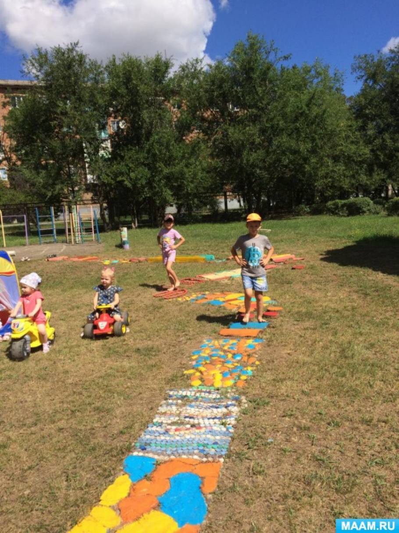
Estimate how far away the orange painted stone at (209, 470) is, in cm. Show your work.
Edges: (193, 471), (220, 469)
Actual span ≈ 19.5 cm
Span in the image = √((220 - 193)² + (471 - 469)²) = 27 px
Focal length ≈ 400 px
Depth = focal length × actual span / span in the image = 400 × 19.5 / 27 = 288.9 cm
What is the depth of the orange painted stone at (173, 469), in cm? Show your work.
Edges: (151, 475), (196, 461)
Actual span ≈ 35.0 cm
Span in the image = √((196 - 151)² + (475 - 461)²) = 47 px
Depth = focal length × actual span / span in the image = 400 × 35.0 / 47 = 297.9 cm
